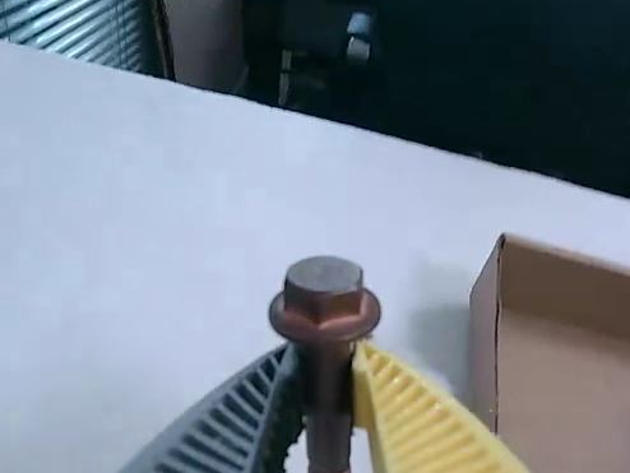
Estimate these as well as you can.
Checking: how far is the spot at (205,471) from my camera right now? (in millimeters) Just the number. 89
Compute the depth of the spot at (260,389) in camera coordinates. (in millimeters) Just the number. 113
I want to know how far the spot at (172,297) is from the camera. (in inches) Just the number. 10.7
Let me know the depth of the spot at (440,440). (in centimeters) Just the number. 9.5
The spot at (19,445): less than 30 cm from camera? Yes
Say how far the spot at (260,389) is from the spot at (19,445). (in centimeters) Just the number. 14.0
